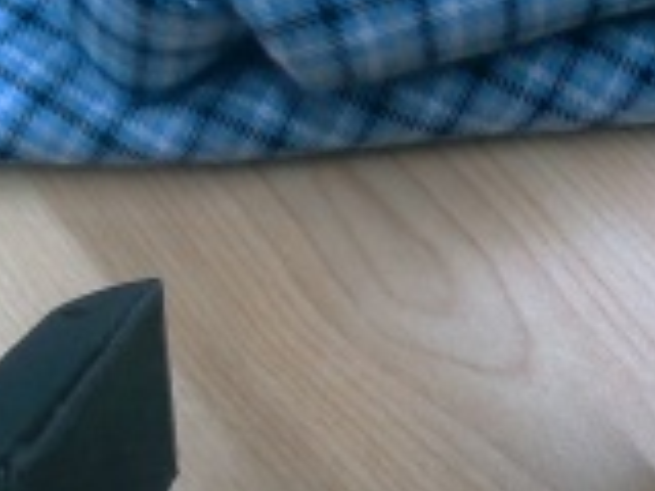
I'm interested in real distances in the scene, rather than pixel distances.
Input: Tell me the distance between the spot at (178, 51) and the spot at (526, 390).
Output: 6.5 cm.
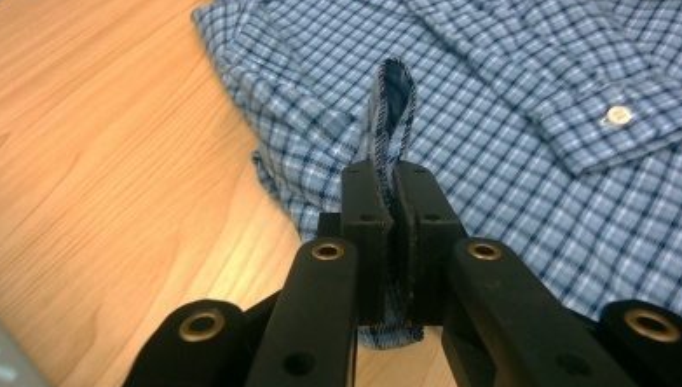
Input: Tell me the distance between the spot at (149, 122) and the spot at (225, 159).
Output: 6.6 cm.
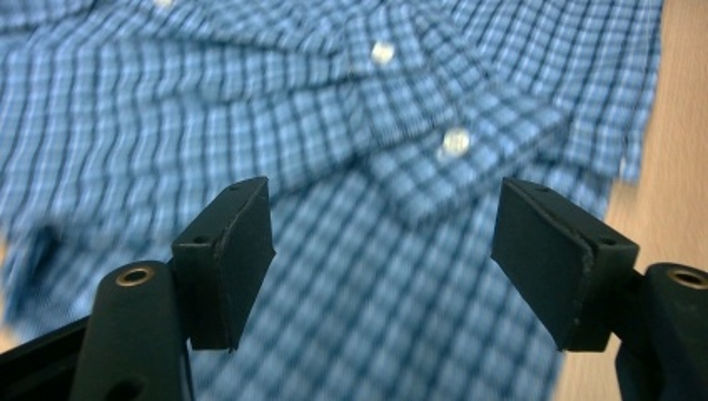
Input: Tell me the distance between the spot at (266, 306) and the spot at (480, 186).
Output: 9.7 cm.
